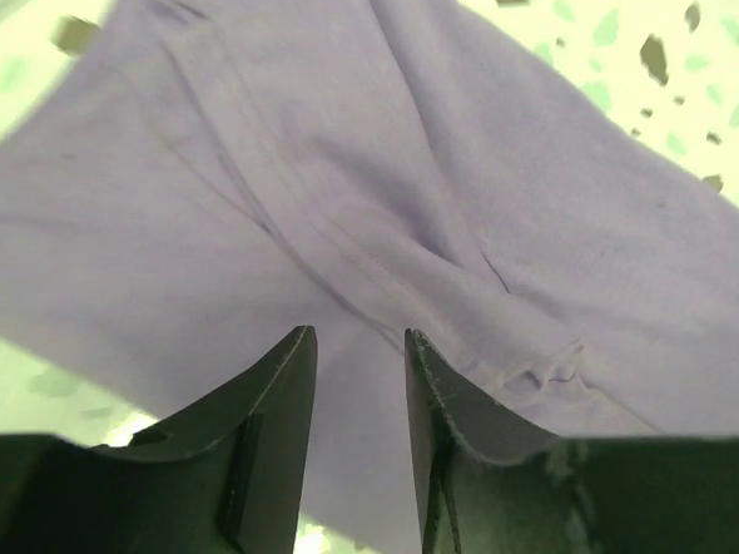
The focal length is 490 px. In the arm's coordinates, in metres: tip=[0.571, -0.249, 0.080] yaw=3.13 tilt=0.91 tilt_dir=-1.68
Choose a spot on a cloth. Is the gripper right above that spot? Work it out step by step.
Cloth: at (291, 139)
Where the gripper would land: (347, 324)
Gap right in the picture ≈ -0.024 m
Gap up in the picture ≈ 0.078 m
Picture right, in the arm's axes = (cos(yaw), sin(yaw)) = (cos(3.13), sin(3.13)) = (-1.000, 0.012)
Picture up, in the arm's axes = (-sin(yaw), cos(yaw)) = (-0.012, -1.000)
Move = gap right * picture right + gap up * picture up = -0.024 * (-1.000, 0.012) + 0.078 * (-0.012, -1.000) = (0.023, -0.078) m
New position = tip + move = (0.571, -0.249) + (0.023, -0.078) = (0.594, -0.327) m
Distance to move = sqrt(0.023^2 + (-0.078)^2) = 0.081 m
Lined up (within 0.02 m)? 0.081 >= 0.02, so no
